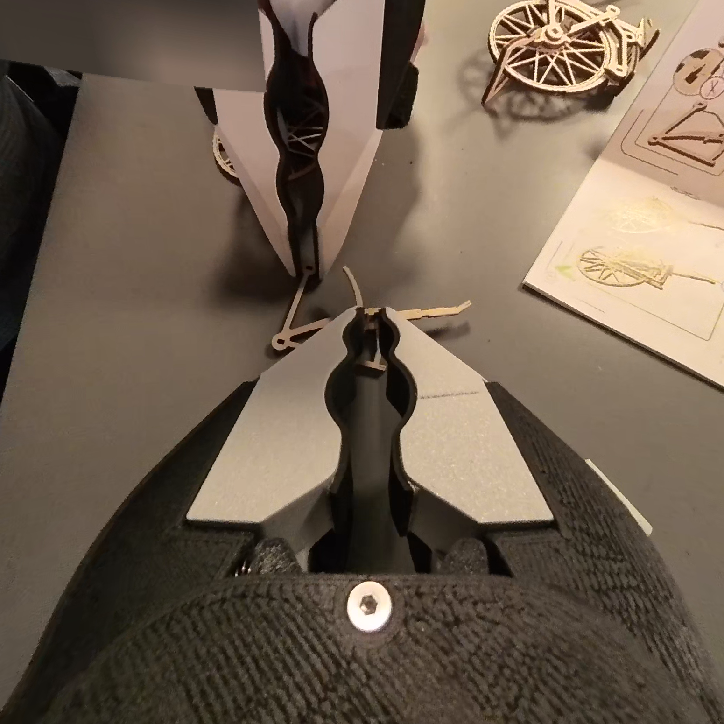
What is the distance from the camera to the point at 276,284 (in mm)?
174

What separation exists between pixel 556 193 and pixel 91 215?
0.773 ft

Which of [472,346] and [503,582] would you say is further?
[472,346]

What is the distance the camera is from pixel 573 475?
0.07 meters

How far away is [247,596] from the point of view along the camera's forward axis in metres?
0.05

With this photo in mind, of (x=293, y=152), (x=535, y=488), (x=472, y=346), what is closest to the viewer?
(x=535, y=488)

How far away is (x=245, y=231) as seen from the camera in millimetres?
185

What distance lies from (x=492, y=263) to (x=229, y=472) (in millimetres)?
145

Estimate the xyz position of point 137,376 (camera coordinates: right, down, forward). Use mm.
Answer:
(-95, 5, 165)

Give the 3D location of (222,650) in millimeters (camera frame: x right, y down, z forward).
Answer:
(-17, 35, 49)

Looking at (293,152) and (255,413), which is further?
(293,152)

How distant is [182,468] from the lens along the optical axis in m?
0.08

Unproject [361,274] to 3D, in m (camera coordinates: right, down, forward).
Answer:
(0.001, -0.042, 0.173)

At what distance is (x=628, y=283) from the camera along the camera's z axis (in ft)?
0.53

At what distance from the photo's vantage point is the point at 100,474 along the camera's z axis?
15.3 centimetres

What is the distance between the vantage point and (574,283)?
163mm

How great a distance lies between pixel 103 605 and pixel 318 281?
0.14m

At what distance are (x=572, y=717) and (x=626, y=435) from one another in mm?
128

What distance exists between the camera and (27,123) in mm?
270

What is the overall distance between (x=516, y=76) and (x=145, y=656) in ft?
0.84

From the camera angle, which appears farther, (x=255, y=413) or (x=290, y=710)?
(x=255, y=413)

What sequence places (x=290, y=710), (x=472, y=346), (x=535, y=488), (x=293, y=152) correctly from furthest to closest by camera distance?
(x=293, y=152) → (x=472, y=346) → (x=535, y=488) → (x=290, y=710)

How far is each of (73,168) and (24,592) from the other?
0.20 metres
